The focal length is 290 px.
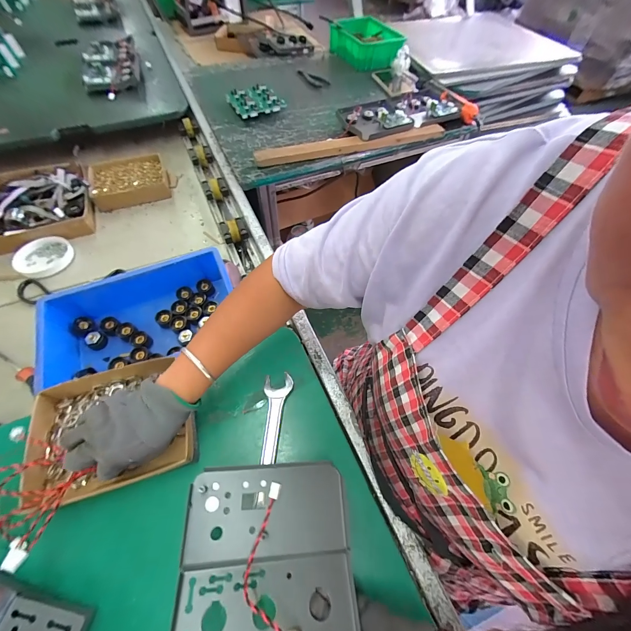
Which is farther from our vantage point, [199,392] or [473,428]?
[199,392]

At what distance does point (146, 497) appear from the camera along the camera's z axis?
341 millimetres

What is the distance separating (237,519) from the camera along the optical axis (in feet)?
0.94

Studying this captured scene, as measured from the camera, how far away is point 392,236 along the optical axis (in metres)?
0.22

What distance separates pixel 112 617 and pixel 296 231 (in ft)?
3.76

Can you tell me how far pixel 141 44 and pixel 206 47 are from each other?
8.80 inches

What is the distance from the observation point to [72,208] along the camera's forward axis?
0.67 metres

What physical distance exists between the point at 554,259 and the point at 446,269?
0.194 ft

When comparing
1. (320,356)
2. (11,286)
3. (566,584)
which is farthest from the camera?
(11,286)

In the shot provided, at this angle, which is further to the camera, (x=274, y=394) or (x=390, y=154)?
(x=390, y=154)

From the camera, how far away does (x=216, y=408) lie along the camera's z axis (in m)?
0.39

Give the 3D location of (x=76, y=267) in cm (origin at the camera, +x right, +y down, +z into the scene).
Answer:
(-50.2, -10.0, 60.7)

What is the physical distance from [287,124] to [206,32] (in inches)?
33.10

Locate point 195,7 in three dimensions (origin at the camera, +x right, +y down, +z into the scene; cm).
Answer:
(-45.3, -116.3, 109.2)

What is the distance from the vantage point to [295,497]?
0.30 metres

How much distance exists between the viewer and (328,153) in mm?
697

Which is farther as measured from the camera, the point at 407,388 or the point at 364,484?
the point at 364,484

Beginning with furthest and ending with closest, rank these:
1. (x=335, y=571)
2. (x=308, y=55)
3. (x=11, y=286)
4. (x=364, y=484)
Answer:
(x=308, y=55)
(x=11, y=286)
(x=364, y=484)
(x=335, y=571)

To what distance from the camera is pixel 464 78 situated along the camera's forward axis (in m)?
1.04

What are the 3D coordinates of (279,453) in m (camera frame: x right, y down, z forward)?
(-0.046, 0.177, 0.371)

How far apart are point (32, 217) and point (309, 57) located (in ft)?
3.28

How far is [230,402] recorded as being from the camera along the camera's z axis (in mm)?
400

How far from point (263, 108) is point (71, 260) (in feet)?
1.96
